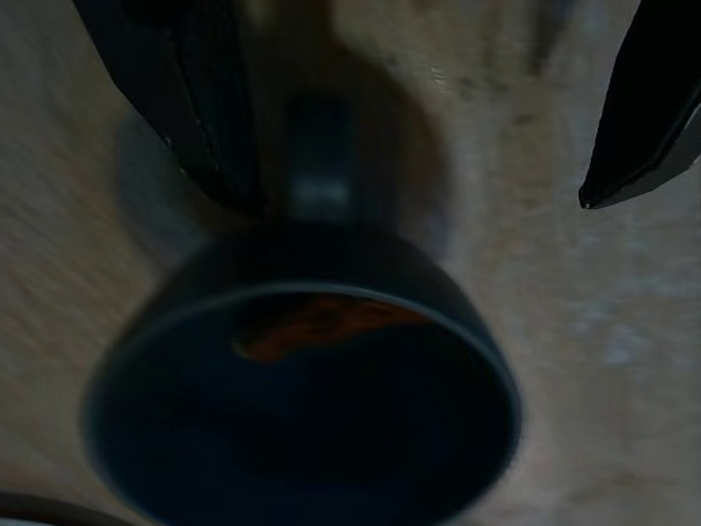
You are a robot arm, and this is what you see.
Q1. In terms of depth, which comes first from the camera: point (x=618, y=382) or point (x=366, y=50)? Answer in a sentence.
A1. Point (x=366, y=50) is closer.

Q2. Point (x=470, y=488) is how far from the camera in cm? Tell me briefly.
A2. Roughly 12.4 centimetres.

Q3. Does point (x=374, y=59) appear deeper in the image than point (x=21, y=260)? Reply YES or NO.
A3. NO

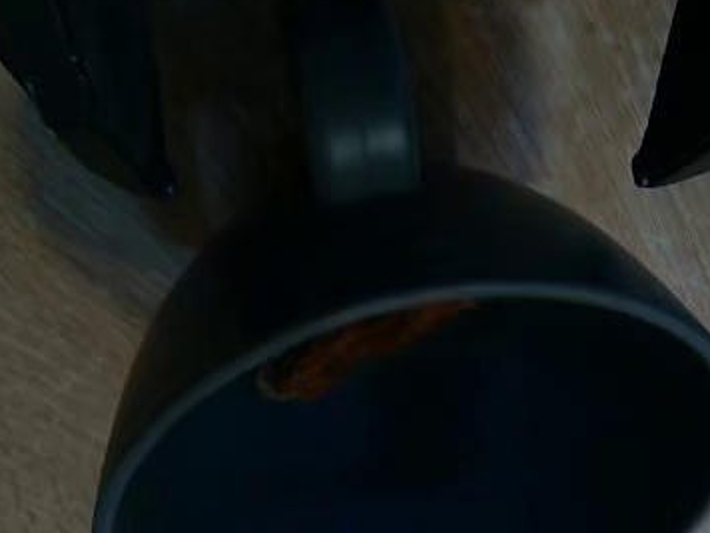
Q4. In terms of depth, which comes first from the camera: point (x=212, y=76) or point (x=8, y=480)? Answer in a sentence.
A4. Point (x=212, y=76) is closer.

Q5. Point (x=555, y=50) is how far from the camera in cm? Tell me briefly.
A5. Roughly 14.3 centimetres.

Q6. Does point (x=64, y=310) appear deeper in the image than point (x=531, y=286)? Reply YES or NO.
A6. YES

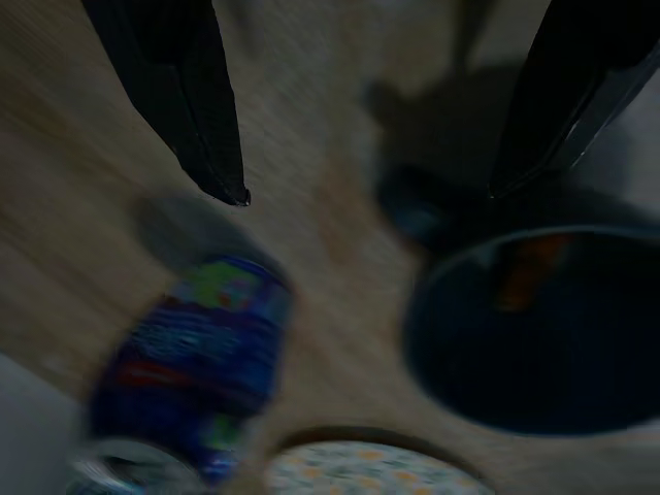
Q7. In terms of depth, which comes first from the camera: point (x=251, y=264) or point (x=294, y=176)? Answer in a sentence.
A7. Point (x=294, y=176) is closer.

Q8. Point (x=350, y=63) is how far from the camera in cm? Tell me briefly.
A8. Roughly 16.4 centimetres.

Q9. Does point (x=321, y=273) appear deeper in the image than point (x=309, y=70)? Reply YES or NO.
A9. YES

